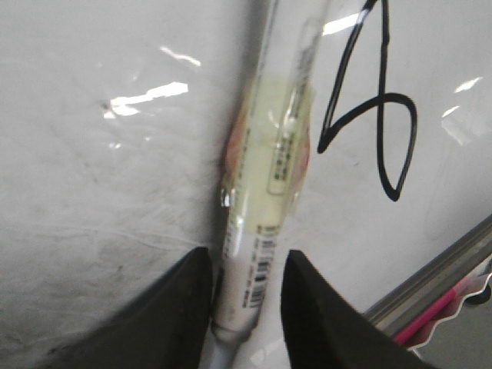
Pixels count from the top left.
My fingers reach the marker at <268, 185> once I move one centimetre to the right, three centimetres up and zero centimetres back.
